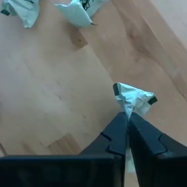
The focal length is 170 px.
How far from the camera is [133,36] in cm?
11.7

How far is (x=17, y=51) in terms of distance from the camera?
0.120m

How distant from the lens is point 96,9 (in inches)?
4.64

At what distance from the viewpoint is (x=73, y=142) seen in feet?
0.382

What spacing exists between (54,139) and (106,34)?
0.080 m

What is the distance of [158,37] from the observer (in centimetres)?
11.6

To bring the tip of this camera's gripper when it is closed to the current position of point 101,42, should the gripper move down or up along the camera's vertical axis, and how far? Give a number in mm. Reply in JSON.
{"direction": "up", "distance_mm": 54}

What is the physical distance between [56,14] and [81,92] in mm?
57

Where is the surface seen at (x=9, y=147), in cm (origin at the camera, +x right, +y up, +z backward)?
(-5.5, -3.5, -11.8)

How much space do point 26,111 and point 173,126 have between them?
4.00 inches

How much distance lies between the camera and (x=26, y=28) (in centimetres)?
12.0

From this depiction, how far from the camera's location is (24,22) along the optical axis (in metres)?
0.111

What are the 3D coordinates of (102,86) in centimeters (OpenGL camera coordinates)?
(0.7, 0.5, -11.7)

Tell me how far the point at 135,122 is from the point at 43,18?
93mm

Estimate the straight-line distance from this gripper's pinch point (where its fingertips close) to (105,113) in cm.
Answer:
1.9

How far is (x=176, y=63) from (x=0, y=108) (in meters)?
0.124

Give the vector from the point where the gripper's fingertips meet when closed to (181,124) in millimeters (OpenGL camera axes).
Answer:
(38, -4, -7)

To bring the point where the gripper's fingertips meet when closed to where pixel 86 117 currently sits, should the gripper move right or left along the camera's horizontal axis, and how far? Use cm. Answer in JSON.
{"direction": "left", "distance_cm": 2.9}

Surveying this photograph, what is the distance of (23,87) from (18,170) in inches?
3.51

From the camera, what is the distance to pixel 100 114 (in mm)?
116

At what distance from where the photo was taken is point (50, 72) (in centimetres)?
11.9

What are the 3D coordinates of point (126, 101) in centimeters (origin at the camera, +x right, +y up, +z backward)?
(2.0, -0.5, -10.1)
